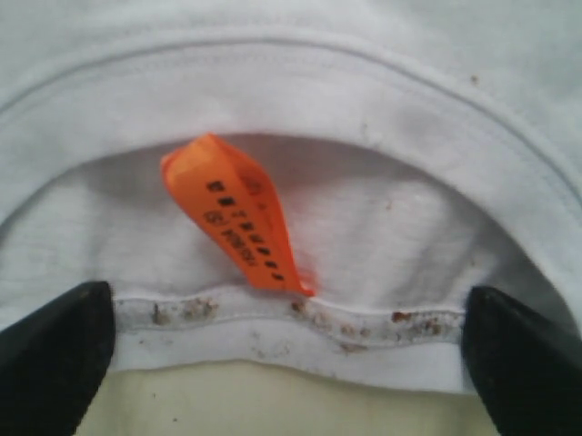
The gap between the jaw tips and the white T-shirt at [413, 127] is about six centimetres.
